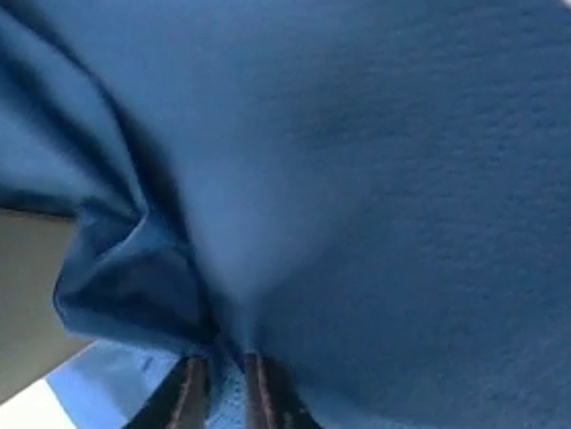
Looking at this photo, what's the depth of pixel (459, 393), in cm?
12.7 centimeters.
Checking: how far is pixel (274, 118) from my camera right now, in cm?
12.8 centimeters.
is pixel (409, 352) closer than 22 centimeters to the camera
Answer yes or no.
Yes.
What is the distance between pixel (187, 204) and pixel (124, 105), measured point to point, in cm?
2.1 centimeters.
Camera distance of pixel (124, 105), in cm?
14.4 centimeters.
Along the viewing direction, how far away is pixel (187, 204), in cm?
14.7 centimeters.
